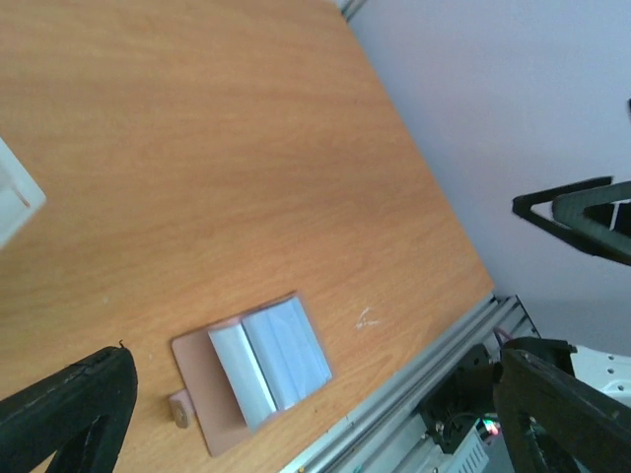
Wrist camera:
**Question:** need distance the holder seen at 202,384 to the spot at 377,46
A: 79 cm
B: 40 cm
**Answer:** A

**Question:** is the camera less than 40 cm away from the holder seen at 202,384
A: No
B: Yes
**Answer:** B

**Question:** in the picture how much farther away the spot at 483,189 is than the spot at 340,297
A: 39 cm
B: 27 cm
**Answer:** B

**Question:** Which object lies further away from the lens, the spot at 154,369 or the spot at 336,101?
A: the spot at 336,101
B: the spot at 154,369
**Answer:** A

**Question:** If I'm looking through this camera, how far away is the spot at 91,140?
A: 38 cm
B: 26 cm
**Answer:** A

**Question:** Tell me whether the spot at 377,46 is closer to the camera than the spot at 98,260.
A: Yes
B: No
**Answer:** B

